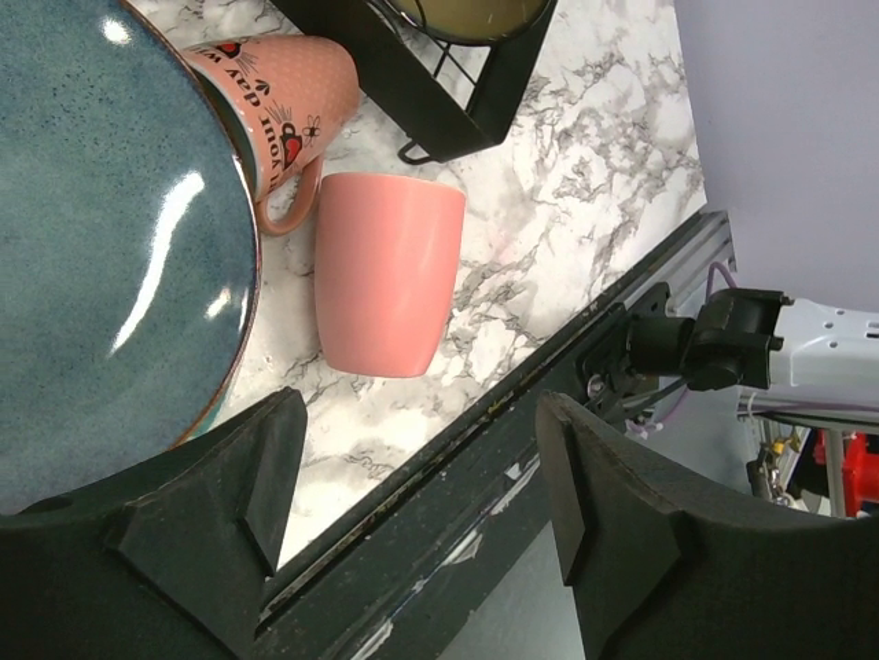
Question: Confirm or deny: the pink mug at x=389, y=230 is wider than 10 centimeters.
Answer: No.

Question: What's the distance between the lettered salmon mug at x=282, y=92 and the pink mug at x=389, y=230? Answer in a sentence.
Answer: As the crow flies, the lettered salmon mug at x=282, y=92 to the pink mug at x=389, y=230 is 7.8 centimeters.

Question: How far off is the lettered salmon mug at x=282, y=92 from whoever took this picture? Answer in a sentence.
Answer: The photo places the lettered salmon mug at x=282, y=92 at a depth of 23.6 centimeters.

